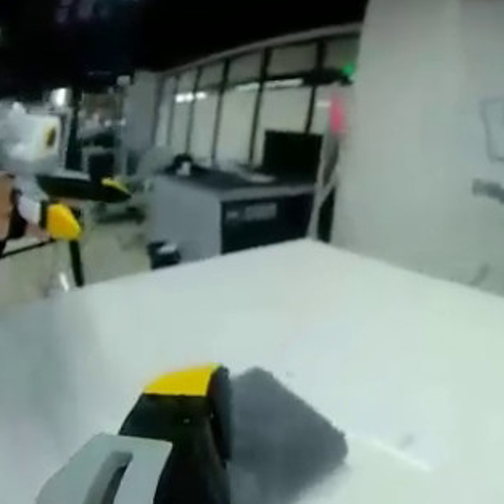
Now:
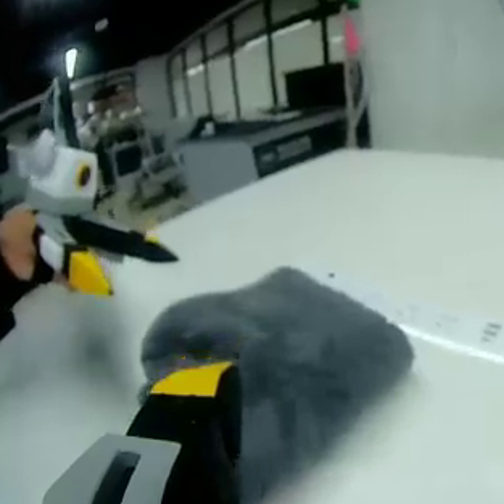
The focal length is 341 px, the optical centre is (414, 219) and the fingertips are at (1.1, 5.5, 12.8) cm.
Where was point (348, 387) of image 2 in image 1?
[289, 471]
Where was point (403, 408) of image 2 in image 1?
[330, 496]
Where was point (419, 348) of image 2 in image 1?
[349, 448]
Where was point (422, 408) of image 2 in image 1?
[347, 497]
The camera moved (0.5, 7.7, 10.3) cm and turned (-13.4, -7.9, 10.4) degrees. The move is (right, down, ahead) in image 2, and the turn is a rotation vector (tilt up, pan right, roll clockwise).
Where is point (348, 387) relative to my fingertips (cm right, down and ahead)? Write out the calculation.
In image 1: (289, 471)
Lens distortion: too large to triangulate
Depth by eye ≈ 19.3 cm
Right of the camera ≈ -4.1 cm
Down from the camera ≈ 10.5 cm
Offset = (right, down, depth) − fingertips = (-4.1, 10.5, 19.3) − (1.1, 5.5, 12.8) = (-5.2, 5.0, 6.5) cm
If I closed now, would that point be between the fingertips? no
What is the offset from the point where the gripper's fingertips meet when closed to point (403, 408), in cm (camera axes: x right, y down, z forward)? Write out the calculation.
In image 1: (330, 496)
Lens distortion: too large to triangulate
Depth by eye ≈ 22.4 cm
Right of the camera ≈ -0.8 cm
Down from the camera ≈ 13.9 cm
Offset = (right, down, depth) − fingertips = (-0.8, 13.9, 22.4) − (1.1, 5.5, 12.8) = (-1.9, 8.4, 9.6) cm
If I closed now, would that point be between the fingertips? no
